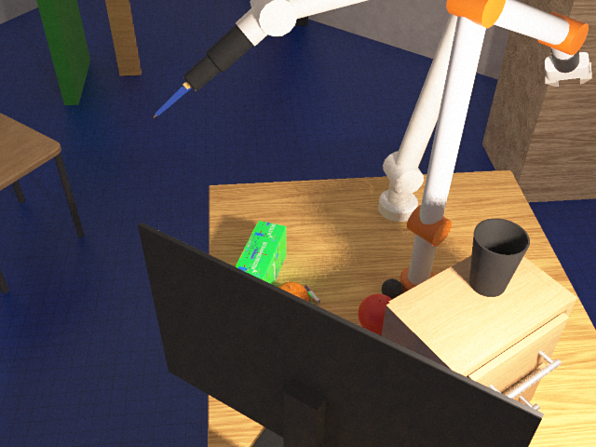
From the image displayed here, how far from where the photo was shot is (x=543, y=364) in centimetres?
114.6

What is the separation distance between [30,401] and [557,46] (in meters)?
1.917

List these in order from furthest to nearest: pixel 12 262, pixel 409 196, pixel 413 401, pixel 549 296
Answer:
pixel 12 262
pixel 409 196
pixel 549 296
pixel 413 401

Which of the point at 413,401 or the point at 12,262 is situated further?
the point at 12,262

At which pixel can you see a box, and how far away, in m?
(264, 251), 1.387 m

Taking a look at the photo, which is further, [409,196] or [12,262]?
[12,262]

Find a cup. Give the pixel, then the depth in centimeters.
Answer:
[493, 265], 100.1 centimeters

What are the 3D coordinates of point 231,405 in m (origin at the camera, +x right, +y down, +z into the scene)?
(-0.112, 0.305, 1.107)

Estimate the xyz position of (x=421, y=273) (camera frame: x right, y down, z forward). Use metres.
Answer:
(0.257, 0.104, 1.378)

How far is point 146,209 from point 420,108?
1.759m

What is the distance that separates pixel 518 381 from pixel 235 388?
1.568 feet

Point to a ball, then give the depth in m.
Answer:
(392, 288), 1.389 m

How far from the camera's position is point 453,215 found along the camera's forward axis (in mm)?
1620

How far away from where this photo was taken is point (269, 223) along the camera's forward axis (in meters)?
1.451

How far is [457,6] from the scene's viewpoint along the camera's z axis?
0.998m

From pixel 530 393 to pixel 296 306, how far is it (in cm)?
58.5

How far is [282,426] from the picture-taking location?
41.34 inches

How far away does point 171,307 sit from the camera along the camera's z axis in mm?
1016

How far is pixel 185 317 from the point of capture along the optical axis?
3.311ft

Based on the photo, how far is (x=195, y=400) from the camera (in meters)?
2.206
